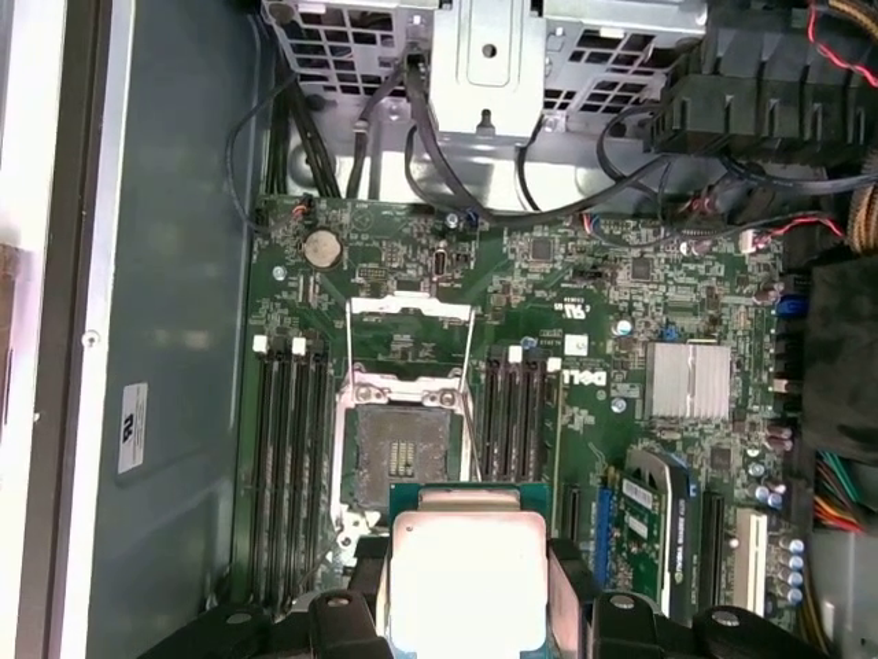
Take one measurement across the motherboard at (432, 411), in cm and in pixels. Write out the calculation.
Real size: about 30.5 cm
Edge pixels: (241, 402), (784, 428)
Apparent size = sqrt((784 - 241)^2 + (428 - 402)^2) = 544 px
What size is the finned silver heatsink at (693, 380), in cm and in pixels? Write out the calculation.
Real size: about 4.6 cm
Edge pixels: (648, 379), (730, 382)
Apparent size = sqrt((730 - 648)^2 + (382 - 379)^2) = 82 px
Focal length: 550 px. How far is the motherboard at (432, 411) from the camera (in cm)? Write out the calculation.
Distance = focal length * real size / apparent size = 550 * 30.5 / 544 = 30.8 cm
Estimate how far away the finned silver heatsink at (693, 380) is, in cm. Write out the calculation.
Distance = focal length * real size / apparent size = 550 * 4.6 / 82 = 30.9 cm
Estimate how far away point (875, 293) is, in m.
0.248
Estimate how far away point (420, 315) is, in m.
0.306
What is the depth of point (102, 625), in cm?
17.9
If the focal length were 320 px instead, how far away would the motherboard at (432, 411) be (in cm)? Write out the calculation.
Distance = focal length * real size / apparent size = 320 * 30.5 / 544 = 17.9 cm
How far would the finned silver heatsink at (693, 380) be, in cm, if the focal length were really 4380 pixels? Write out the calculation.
Distance = focal length * real size / apparent size = 4380 * 4.6 / 82 = 245.7 cm
